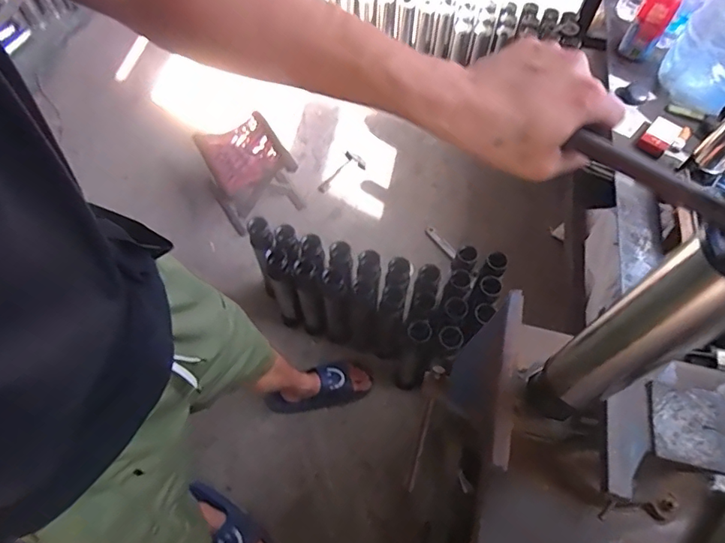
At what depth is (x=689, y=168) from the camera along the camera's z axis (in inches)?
40.53

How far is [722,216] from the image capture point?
11.90 inches

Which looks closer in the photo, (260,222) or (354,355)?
(260,222)

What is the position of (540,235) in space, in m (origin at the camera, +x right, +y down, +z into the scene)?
(0.592, -0.121, 1.639)

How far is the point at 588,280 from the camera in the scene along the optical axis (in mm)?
1436

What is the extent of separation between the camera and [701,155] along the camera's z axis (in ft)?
3.302

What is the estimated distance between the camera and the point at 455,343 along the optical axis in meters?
1.129

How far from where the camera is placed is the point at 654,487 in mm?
617

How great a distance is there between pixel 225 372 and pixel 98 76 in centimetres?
189.4

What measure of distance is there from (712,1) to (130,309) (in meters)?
1.280

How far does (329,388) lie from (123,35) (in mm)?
1847

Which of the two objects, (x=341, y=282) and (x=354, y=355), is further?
(x=354, y=355)

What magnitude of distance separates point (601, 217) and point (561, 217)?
0.445 ft

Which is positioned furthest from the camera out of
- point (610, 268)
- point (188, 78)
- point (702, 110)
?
point (188, 78)

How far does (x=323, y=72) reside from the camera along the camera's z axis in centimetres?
35.0

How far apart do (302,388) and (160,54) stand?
66.27 inches

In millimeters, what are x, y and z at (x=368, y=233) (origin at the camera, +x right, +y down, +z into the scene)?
(20, -132, 1718)

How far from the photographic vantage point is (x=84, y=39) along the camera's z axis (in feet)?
6.980

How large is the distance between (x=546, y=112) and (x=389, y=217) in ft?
4.704

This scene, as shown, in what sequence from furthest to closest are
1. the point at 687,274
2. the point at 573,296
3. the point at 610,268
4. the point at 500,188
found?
1. the point at 500,188
2. the point at 573,296
3. the point at 610,268
4. the point at 687,274

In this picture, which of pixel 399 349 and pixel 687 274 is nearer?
pixel 687 274

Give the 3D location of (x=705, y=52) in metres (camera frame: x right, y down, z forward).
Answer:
(0.759, -0.485, 1.092)

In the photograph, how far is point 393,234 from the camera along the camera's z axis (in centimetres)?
172.4
